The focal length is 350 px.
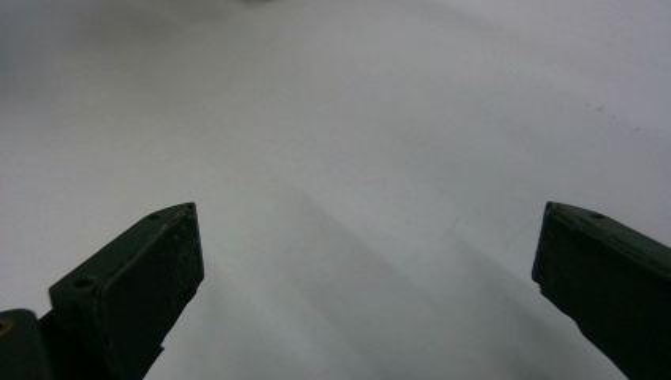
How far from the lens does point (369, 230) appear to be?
0.429 ft

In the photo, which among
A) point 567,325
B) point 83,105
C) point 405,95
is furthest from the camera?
point 83,105

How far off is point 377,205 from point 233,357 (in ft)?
0.244

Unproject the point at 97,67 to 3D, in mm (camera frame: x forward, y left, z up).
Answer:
(199, 139, 71)

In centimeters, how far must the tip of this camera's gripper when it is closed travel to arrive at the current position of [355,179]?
3.1

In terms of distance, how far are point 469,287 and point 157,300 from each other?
9.5 centimetres

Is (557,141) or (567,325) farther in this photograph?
(557,141)

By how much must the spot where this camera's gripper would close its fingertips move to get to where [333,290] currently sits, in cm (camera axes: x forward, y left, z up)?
(1.0, 0.9, -2.9)

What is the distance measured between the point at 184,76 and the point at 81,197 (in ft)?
0.258

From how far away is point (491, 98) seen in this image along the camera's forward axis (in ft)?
0.498

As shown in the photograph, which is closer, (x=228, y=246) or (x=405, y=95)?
(x=228, y=246)

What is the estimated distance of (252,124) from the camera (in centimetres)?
16.3

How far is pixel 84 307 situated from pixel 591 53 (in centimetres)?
20.5

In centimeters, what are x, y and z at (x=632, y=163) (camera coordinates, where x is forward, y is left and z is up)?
(12.9, -11.3, 1.0)

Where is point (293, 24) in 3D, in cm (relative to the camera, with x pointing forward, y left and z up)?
(19.4, 2.3, 9.3)

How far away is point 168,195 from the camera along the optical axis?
0.492 feet

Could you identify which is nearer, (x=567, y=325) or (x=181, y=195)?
(x=567, y=325)

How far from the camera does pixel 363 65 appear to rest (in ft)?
0.562

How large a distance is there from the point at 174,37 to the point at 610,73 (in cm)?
22.6

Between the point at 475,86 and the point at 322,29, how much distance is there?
88 millimetres

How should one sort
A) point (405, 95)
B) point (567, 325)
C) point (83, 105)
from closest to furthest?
point (567, 325), point (405, 95), point (83, 105)

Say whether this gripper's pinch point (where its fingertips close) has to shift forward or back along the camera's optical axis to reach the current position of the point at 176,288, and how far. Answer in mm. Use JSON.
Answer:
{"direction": "back", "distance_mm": 34}

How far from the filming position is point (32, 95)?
195mm

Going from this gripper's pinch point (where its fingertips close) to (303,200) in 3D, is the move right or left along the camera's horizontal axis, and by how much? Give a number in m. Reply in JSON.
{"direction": "left", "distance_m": 0.022}

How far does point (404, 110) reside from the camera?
0.155 metres

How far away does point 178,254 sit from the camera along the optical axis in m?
0.080

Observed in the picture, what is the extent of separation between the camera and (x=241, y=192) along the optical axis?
14.6 centimetres
